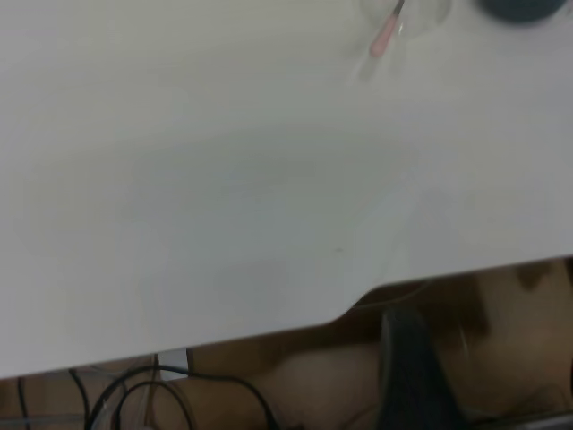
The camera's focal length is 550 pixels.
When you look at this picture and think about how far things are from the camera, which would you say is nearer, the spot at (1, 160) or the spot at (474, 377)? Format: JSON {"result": "spot at (1, 160)"}
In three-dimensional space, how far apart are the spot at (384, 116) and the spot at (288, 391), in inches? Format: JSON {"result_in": 38}
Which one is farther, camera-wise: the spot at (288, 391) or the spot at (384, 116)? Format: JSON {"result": "spot at (288, 391)"}
